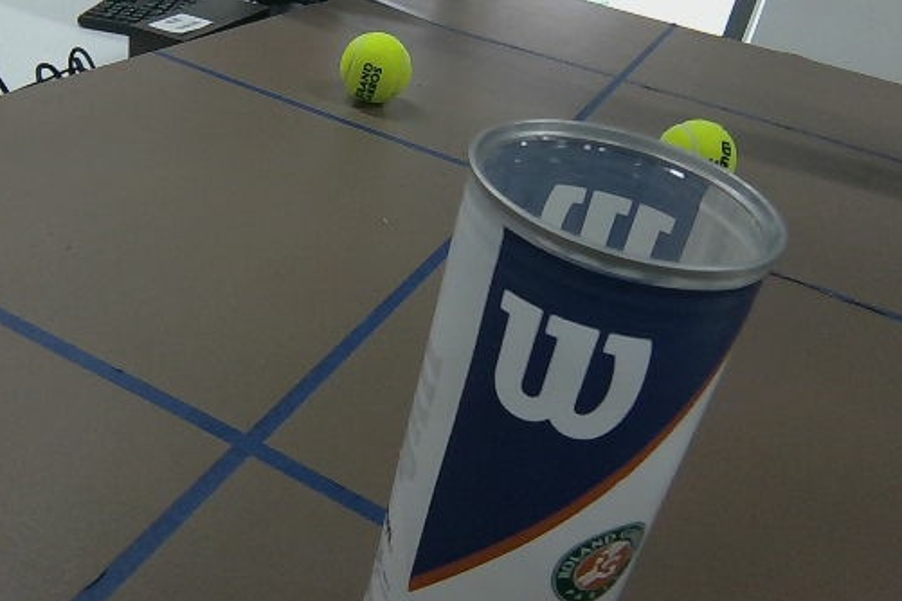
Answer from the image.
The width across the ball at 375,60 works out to 3 inches.
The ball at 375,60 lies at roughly 31 inches from the camera.
